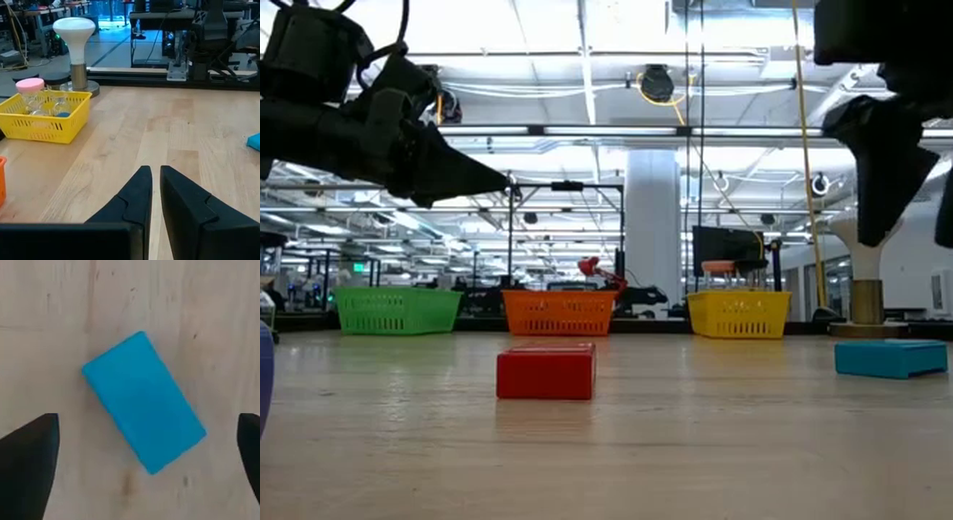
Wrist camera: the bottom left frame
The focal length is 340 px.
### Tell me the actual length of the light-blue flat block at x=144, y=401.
About 6.2 cm.

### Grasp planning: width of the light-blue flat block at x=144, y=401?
About 3.5 cm.

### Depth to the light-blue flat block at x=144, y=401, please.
About 16.2 cm.

